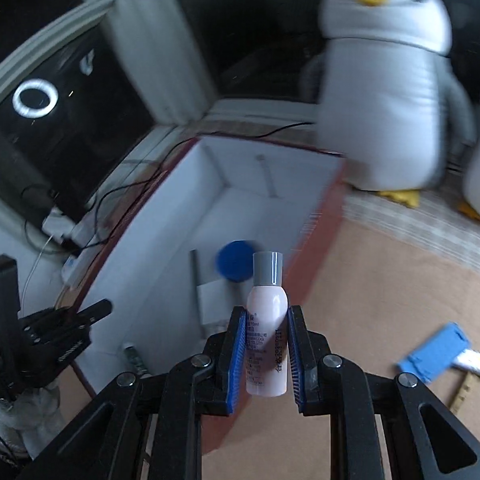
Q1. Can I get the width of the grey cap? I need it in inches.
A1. 0.5 inches

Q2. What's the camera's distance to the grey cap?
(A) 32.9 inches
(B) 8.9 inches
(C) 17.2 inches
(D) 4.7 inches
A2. (D) 4.7 inches

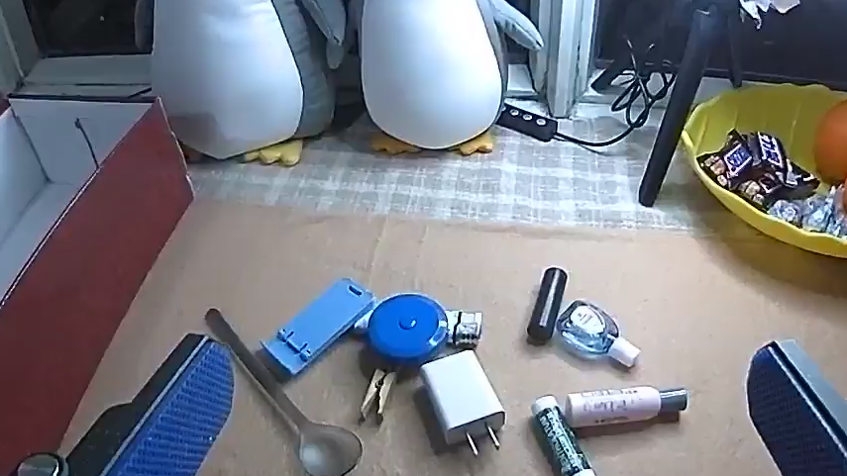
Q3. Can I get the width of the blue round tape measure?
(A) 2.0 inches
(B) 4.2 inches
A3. (A) 2.0 inches

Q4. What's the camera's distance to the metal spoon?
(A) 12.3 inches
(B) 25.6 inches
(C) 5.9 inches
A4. (A) 12.3 inches

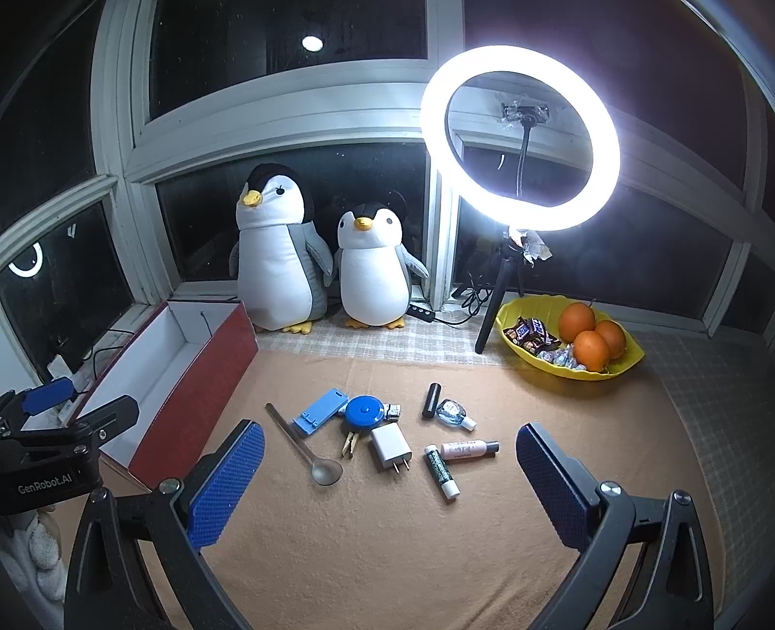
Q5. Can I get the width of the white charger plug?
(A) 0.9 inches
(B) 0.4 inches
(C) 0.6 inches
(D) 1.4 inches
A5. (D) 1.4 inches

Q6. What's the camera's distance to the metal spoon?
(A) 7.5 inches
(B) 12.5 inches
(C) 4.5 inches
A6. (B) 12.5 inches

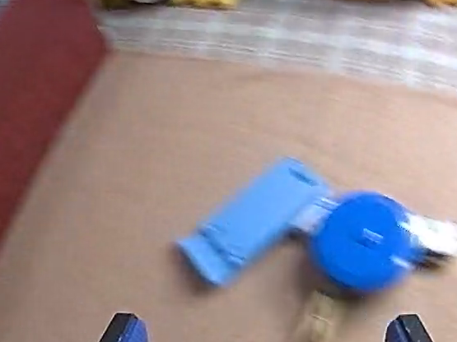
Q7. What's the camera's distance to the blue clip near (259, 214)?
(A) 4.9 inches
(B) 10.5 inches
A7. (B) 10.5 inches

